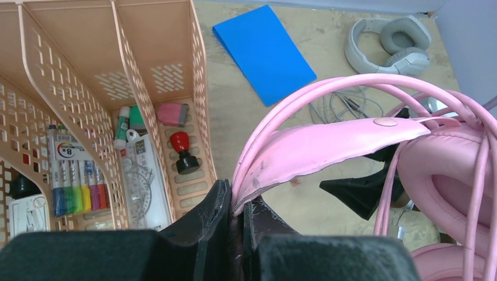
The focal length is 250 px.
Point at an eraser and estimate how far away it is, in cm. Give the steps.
Location: (171, 110)
Edges: (171, 125), (173, 102)
Span in the image = √((173 - 171)² + (125 - 102)²) = 23 px
Actual span ≈ 4.7 cm
Depth = focal length · actual span / span in the image = 250 · 4.7 / 23 = 51.1 cm
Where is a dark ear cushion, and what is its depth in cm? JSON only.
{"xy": [402, 35], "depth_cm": 64.1}
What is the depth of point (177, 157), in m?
0.492
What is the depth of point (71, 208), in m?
0.371
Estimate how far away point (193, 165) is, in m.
0.460
